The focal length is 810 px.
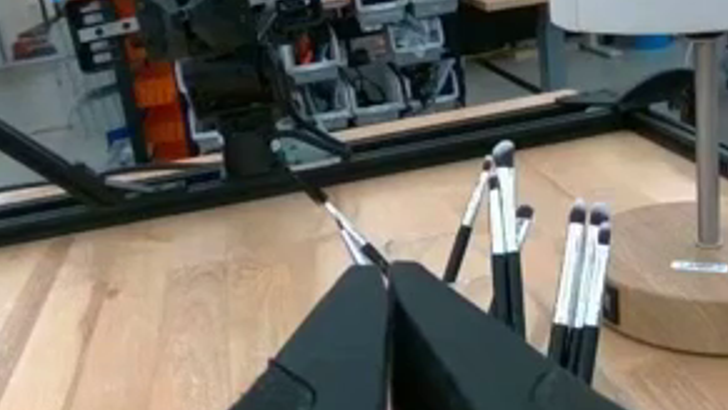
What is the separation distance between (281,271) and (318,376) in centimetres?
53.1

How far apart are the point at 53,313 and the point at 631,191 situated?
0.45m

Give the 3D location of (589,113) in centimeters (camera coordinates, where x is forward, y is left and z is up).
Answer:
(78.5, -21.3, 8.8)

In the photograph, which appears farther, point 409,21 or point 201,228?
point 409,21

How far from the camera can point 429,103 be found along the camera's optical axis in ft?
7.48

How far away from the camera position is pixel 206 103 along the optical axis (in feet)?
2.40

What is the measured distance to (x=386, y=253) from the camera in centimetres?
60.2

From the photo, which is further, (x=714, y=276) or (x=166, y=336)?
(x=166, y=336)

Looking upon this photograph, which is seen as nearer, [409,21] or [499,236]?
[499,236]

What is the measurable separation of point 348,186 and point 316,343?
66.4 centimetres

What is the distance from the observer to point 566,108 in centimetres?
82.0

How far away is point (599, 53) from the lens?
3660 mm

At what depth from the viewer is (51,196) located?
773mm

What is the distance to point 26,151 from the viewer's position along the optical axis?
27.69 inches

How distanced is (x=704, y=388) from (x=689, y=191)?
0.26 m

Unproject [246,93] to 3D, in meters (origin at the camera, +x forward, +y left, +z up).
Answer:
(0.726, 0.109, 0.102)

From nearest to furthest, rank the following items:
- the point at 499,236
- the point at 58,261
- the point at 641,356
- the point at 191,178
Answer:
the point at 499,236 → the point at 641,356 → the point at 58,261 → the point at 191,178

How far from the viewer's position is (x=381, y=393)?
7.1 cm

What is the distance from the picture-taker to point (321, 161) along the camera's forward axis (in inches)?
29.74

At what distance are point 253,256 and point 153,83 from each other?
6.463ft

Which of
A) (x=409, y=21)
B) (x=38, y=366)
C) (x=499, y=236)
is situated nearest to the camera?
(x=499, y=236)

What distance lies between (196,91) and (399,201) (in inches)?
8.32

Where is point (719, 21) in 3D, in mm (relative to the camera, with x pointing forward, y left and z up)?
(361, -155, 81)
